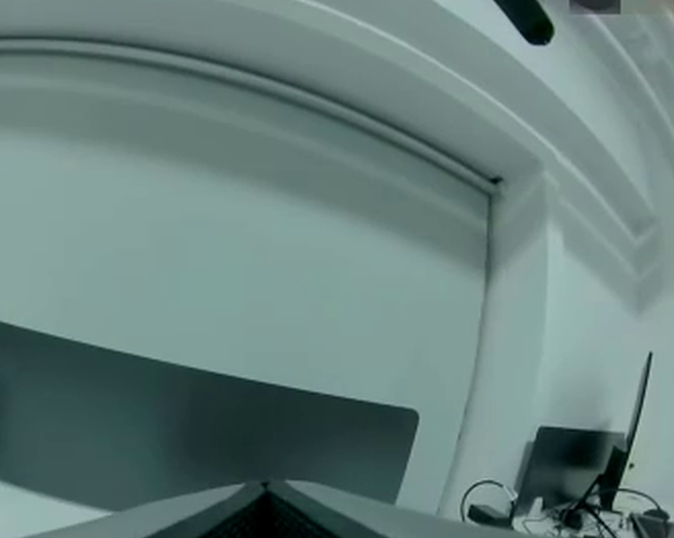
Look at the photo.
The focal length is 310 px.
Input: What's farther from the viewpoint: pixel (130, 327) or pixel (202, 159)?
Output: pixel (202, 159)
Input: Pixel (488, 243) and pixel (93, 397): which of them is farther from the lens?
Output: pixel (488, 243)
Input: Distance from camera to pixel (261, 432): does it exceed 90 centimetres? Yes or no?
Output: no
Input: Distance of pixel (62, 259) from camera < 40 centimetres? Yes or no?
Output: no
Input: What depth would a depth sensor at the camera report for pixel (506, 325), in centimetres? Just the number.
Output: 93.2
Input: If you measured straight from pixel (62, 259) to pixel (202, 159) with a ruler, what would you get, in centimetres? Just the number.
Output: 42.0
